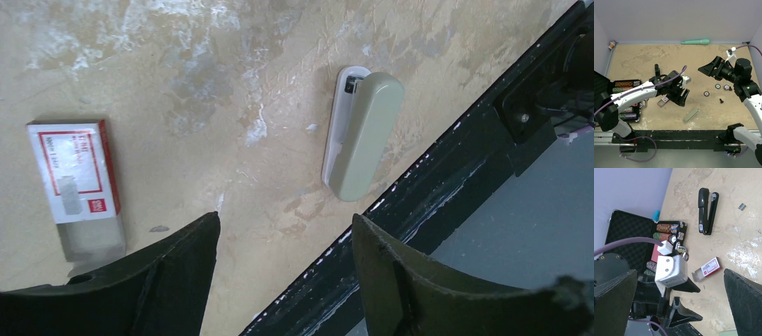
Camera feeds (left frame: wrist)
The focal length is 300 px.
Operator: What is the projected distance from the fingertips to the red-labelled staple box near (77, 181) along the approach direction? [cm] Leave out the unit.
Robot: 4.5
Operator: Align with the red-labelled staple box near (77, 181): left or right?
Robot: left
